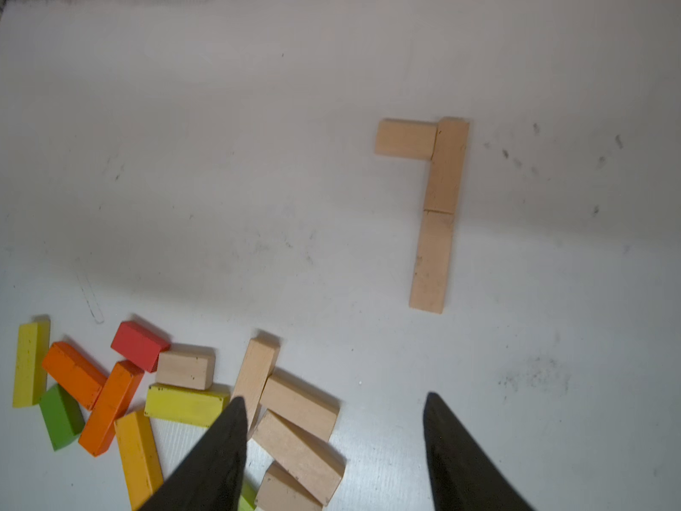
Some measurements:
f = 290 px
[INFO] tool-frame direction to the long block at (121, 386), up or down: Down
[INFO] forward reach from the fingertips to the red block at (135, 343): 17.8 centimeters
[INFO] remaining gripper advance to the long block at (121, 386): 15.5 centimeters
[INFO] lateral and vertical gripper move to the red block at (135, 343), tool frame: Left 21.5 centimeters / down 14.0 centimeters
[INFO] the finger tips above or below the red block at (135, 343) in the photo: Below
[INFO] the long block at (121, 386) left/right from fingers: Left 22.8 centimeters
